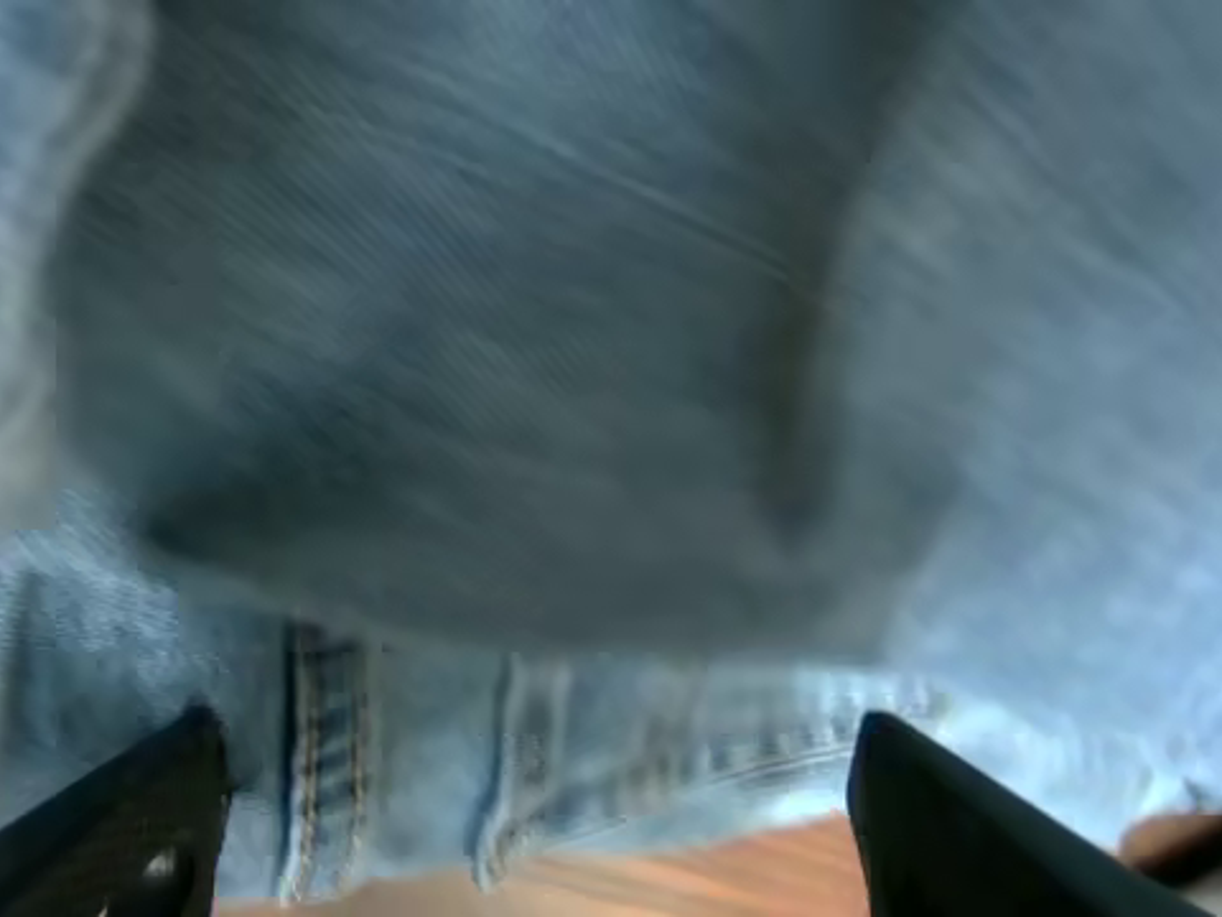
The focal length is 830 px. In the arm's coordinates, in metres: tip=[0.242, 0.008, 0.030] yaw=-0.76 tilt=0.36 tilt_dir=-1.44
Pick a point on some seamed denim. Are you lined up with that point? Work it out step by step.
Seamed denim: at (571, 383)
Spot straight below the gripper: (489, 590)
Offset right in the picture ≈ 0.014 m
Offset up in the picture ≈ 0.026 m
Picture right, in the arm's axes = (cos(yaw), sin(yaw)) = (cos(-0.76), sin(-0.76)) = (0.725, -0.689)
Picture up, in the arm's axes = (-sin(yaw), cos(yaw)) = (0.689, 0.725)
Move = offset right × picture right + offset up × picture up = 0.014 × (0.725, -0.689) + 0.026 × (0.689, 0.725) = (0.028, 0.009) m
Goal = tip + move = (0.242, 0.008) + (0.028, 0.009) = (0.270, 0.017) m
Distance to move = √(0.028² + 0.009²) = 0.029 m
Lined up (within 0.02 m)? 0.029 ≥ 0.02, so no
